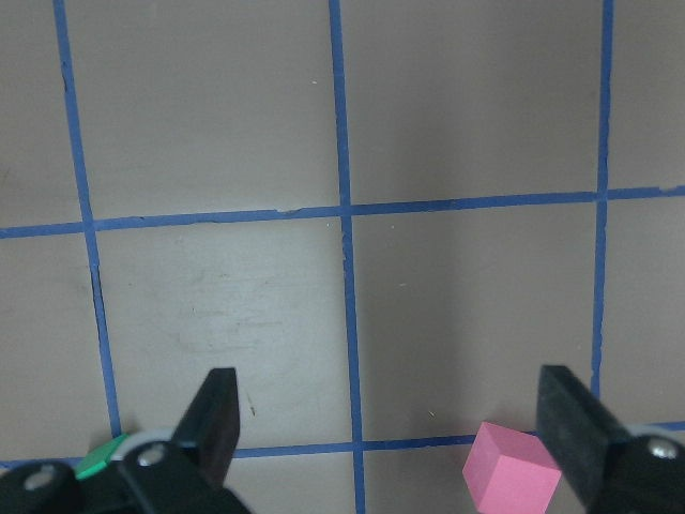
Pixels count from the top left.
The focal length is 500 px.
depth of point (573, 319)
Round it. Around 49 cm.
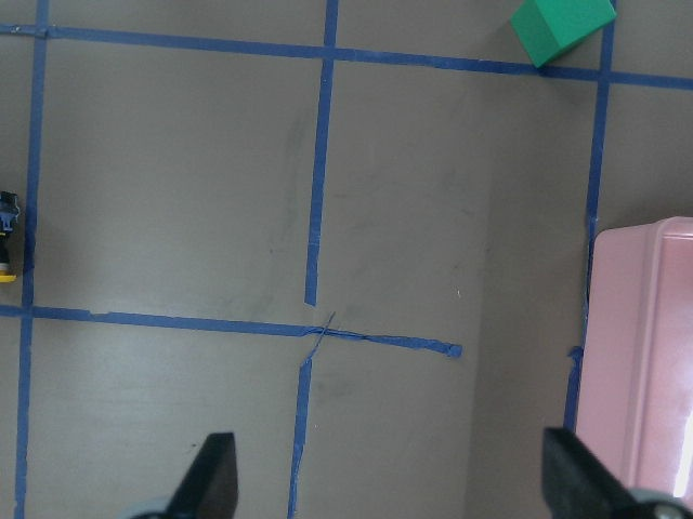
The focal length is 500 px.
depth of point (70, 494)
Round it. Around 44 cm.
